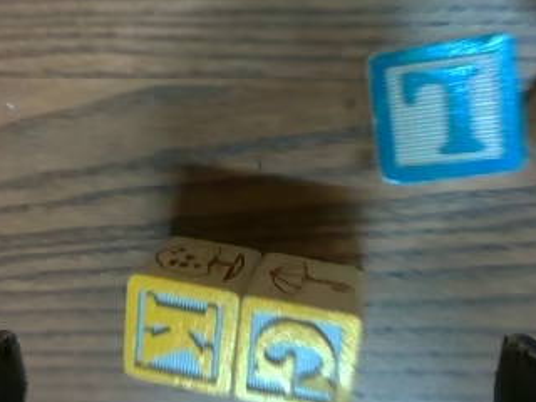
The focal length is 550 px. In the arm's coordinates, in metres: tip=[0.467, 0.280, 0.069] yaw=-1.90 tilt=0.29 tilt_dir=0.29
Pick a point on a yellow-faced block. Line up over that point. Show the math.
Yellow-faced block: at (300, 314)
Going straight down, the gripper lands at: (296, 238)
Error right in the picture: about 0.005 m
Error up in the picture: about -0.008 m
Picture right, in the arm's axes = (cos(yaw), sin(yaw)) = (cos(-1.90), sin(-1.90)) = (-0.323, -0.946)
Picture up, in the arm's axes = (-sin(yaw), cos(yaw)) = (0.946, -0.323)
Move = error right * picture right + error up * picture up = 0.005 * (-0.323, -0.946) + (-0.008) * (0.946, -0.323) = (-0.009, -0.002) m
Goal = tip + move = (0.467, 0.280) + (-0.009, -0.002) = (0.458, 0.278) m
Length of the move = sqrt((-0.009)^2 + (-0.002)^2) = 0.009 m
Lined up to begin with (within 0.02 m)? 0.009 < 0.02, so yes
